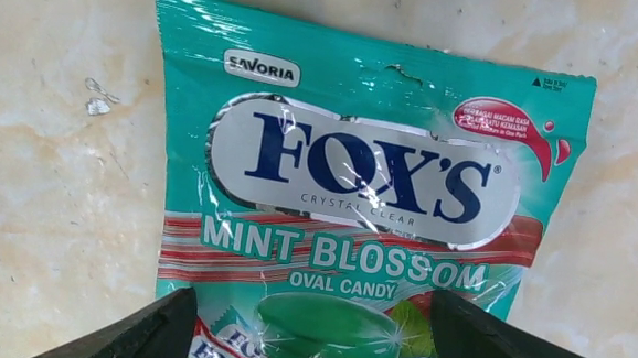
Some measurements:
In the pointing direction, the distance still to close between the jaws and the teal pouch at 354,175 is 2.1 centimeters.
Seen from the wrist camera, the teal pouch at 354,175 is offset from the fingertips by 1.3 centimeters to the right.
